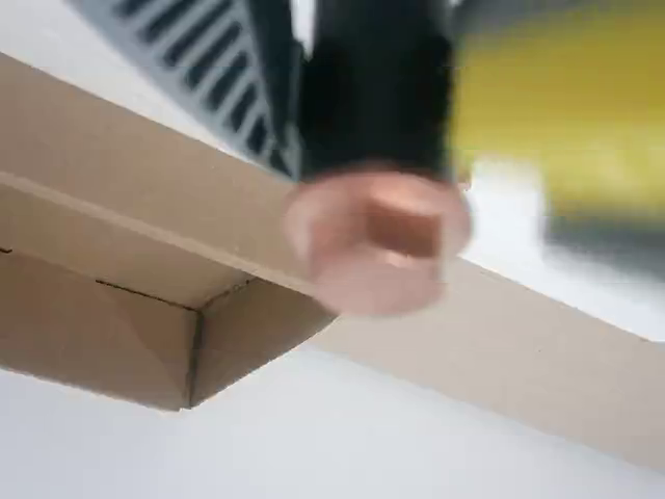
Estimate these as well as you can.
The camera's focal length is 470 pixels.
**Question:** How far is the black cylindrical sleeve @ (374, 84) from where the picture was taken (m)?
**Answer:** around 0.115m

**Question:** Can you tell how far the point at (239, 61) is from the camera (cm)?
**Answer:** around 10.9cm

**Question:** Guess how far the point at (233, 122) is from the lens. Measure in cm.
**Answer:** around 12.1cm

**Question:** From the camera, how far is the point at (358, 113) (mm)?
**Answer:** around 113mm

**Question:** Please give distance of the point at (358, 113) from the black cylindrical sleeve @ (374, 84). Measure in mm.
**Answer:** around 9mm

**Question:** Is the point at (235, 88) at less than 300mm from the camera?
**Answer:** yes

